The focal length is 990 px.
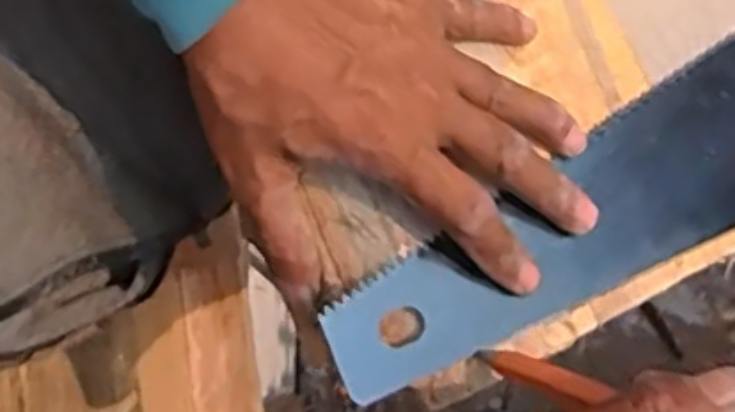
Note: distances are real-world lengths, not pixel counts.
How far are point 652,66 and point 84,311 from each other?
27.5cm

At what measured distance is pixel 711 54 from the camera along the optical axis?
0.455 metres

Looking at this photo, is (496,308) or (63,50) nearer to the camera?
(496,308)

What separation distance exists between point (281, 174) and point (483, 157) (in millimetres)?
75

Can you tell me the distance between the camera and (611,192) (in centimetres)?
41.3

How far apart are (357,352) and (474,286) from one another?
55 millimetres

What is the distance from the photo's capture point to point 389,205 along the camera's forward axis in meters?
0.373

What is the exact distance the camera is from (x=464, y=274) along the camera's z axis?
0.383 m

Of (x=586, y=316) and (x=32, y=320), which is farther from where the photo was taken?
(x=32, y=320)

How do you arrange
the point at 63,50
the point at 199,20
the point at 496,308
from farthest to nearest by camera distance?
the point at 63,50
the point at 496,308
the point at 199,20

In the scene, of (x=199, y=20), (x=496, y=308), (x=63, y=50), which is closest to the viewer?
(x=199, y=20)

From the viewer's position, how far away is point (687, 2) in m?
0.457

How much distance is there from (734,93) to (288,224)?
0.227 meters

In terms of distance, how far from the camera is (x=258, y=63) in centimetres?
33.8

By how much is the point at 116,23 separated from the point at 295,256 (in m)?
0.137

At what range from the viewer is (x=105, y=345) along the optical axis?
0.510 metres

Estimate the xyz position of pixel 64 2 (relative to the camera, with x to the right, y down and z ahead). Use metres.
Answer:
(-0.130, -0.088, 0.423)

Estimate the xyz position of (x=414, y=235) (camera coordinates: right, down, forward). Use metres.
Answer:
(0.018, 0.010, 0.375)

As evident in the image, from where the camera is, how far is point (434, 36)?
367 millimetres

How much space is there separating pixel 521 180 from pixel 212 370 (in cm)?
55.8

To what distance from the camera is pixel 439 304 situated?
375 millimetres

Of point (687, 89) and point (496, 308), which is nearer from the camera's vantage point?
point (496, 308)

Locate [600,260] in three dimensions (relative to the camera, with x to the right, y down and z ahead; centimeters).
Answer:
(9.4, 2.1, 40.2)
